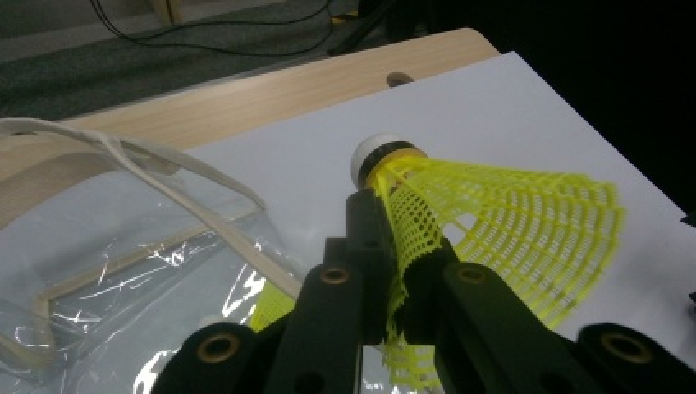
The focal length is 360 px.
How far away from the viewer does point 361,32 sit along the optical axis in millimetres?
1568

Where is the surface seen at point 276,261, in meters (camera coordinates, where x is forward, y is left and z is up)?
(0.358, 0.073, -0.065)

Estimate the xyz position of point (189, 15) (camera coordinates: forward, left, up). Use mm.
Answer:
(1489, 670, 765)

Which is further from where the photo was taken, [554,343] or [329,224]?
[329,224]

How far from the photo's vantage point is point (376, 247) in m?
0.08

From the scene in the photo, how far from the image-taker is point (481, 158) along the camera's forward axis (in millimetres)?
498

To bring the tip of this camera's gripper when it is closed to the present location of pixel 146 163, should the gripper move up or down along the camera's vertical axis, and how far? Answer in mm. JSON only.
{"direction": "up", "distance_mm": 28}

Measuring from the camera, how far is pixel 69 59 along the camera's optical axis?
1247mm

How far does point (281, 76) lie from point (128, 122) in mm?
208

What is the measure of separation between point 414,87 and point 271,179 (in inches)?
10.66

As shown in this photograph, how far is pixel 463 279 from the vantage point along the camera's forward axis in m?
0.07

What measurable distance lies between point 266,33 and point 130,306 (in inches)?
58.71

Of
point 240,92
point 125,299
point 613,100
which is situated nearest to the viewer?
point 125,299

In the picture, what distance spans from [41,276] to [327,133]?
1.043ft

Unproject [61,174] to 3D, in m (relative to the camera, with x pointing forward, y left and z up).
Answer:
(0.249, 0.203, 0.016)

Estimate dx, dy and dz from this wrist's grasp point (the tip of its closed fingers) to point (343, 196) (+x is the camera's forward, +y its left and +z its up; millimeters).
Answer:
(302, 15, 9)

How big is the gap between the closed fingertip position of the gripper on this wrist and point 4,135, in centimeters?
24.7

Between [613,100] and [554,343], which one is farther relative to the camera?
[613,100]

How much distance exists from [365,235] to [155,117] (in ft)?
1.44

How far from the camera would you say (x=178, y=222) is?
35.3 centimetres

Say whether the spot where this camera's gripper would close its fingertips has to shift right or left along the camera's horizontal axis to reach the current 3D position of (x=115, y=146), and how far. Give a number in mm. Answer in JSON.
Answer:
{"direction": "left", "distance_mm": 129}

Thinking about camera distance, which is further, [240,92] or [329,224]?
[240,92]

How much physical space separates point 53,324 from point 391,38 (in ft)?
5.66

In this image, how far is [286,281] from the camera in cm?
14.8

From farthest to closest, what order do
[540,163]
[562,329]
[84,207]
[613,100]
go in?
[613,100]
[540,163]
[562,329]
[84,207]

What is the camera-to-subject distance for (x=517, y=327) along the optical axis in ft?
0.19

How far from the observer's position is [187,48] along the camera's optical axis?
55.18 inches
